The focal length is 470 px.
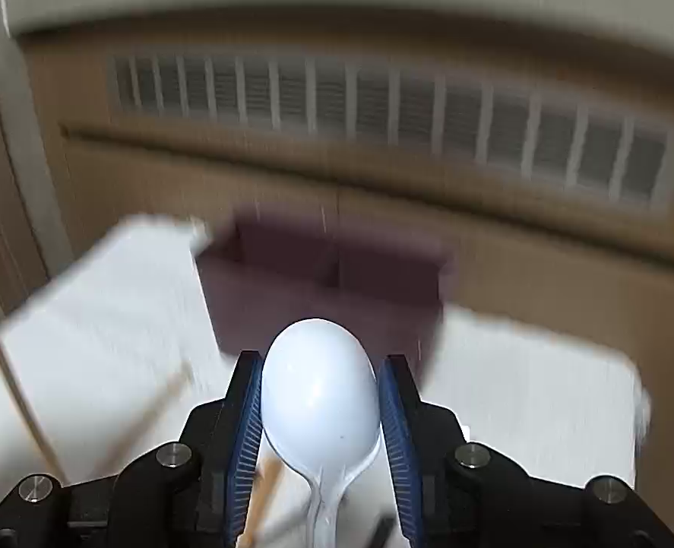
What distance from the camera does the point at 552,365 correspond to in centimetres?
38.3

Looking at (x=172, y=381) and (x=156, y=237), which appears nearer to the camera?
(x=172, y=381)

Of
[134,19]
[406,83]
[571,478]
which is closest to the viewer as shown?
[571,478]

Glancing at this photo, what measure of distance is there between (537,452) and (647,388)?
0.601 ft

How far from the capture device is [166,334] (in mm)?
414

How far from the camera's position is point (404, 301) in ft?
1.223

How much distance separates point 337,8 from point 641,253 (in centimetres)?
32.6

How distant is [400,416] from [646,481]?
57.9cm

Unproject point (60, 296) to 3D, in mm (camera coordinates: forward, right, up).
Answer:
(449, -302, -29)

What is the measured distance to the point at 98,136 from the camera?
0.540m

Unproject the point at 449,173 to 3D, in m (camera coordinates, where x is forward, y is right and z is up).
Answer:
(0.374, 0.094, 0.082)

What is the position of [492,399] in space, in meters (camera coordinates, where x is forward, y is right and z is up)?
(0.360, 0.127, -0.104)

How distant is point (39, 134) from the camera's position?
1.935ft

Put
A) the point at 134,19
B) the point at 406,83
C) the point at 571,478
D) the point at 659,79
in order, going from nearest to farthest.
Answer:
the point at 659,79, the point at 571,478, the point at 406,83, the point at 134,19

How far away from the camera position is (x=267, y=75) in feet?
1.284

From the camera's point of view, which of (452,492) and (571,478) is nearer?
(452,492)

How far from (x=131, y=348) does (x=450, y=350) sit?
288mm

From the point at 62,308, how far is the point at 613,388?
0.545m

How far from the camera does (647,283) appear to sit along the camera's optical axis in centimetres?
34.4

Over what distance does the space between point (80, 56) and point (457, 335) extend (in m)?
0.539

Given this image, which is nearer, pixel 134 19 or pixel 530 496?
pixel 530 496

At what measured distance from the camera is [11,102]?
20.63 inches

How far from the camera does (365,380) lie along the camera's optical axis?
0.121 metres
